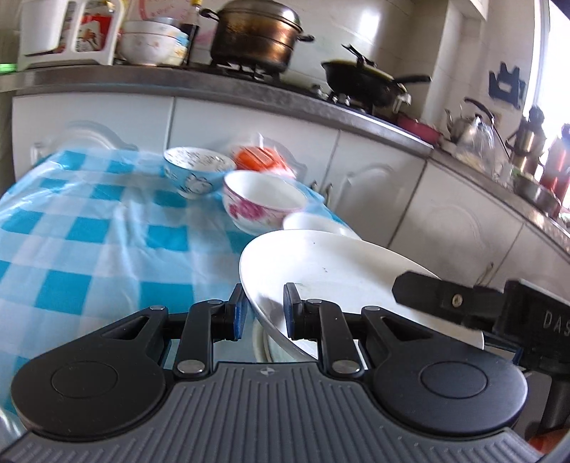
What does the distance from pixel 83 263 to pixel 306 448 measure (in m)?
0.275

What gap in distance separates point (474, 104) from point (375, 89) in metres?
0.501

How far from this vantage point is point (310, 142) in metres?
0.604

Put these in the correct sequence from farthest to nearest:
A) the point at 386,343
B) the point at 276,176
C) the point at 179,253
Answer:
1. the point at 276,176
2. the point at 179,253
3. the point at 386,343

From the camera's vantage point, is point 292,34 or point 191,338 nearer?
point 191,338

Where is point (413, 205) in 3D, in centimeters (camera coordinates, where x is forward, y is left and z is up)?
(82.7, -49.0, 6.3)

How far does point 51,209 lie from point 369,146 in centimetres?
71.6

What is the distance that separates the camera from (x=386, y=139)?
654 millimetres

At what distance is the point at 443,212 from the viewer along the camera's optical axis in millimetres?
710

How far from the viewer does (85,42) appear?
31.6cm

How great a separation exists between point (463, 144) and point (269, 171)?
724mm

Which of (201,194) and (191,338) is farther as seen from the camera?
(201,194)

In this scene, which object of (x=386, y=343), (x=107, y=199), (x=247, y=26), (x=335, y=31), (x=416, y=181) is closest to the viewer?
(x=386, y=343)

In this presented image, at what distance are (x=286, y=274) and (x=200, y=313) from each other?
10.7cm

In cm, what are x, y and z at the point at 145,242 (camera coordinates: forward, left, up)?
(28.4, 14.7, -2.2)

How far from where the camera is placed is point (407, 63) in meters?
0.988

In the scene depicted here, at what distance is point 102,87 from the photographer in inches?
14.59

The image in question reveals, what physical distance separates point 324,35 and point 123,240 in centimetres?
111.3

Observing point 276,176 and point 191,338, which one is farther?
point 276,176

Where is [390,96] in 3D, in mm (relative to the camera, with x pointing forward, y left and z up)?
(730, -388, 415)

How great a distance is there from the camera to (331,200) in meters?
0.720

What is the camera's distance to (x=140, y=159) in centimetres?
47.2

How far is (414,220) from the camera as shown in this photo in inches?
32.36
